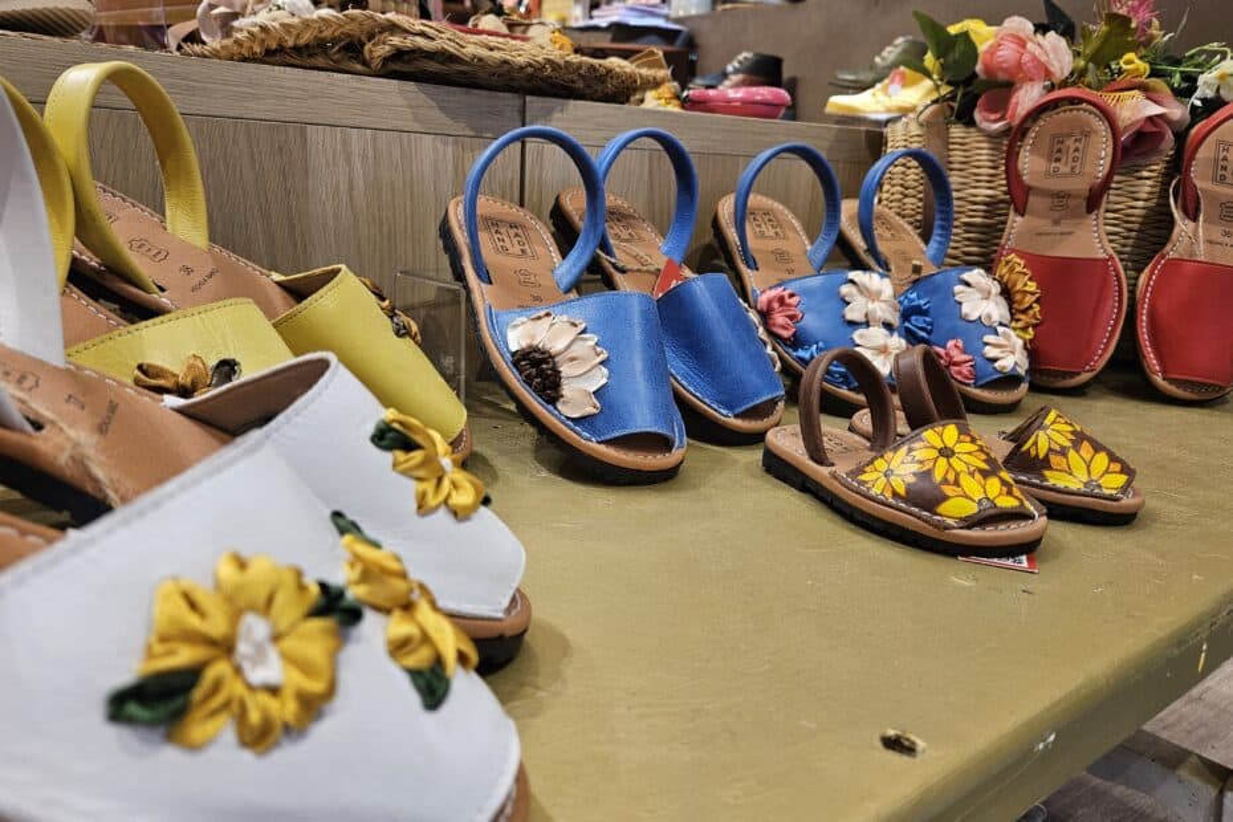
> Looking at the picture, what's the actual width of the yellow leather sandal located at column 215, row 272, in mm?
78 mm
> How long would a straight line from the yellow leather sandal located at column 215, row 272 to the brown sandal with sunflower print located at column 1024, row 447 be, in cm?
42.9 cm
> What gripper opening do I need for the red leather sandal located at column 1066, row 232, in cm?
7.5 cm
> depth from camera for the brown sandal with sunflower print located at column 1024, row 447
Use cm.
57.7 cm
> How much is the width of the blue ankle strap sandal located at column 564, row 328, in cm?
9.0 cm
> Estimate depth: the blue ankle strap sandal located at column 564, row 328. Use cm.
59.8 cm
